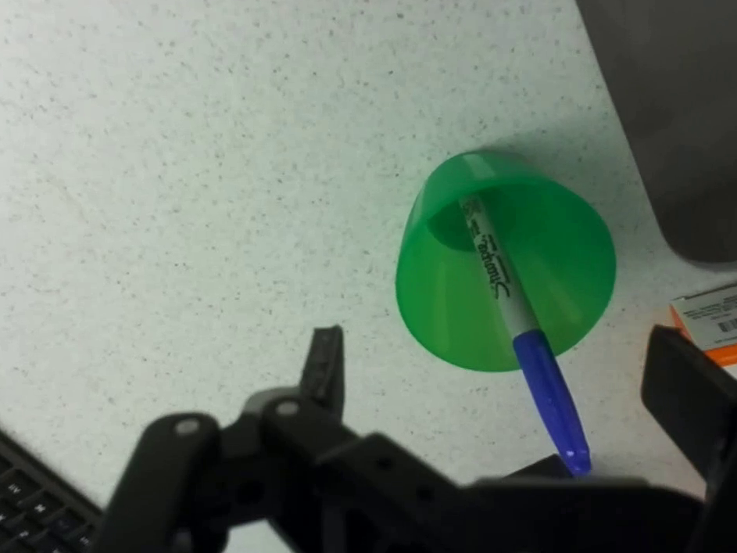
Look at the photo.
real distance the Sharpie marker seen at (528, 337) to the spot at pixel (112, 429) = 0.271 m.
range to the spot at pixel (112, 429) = 0.346 m.
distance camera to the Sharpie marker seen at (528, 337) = 0.184 m.
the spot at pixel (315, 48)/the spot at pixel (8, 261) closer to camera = The spot at pixel (315, 48).
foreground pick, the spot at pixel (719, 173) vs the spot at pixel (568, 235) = The spot at pixel (568, 235).
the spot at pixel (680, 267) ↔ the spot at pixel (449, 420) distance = 0.151 m.
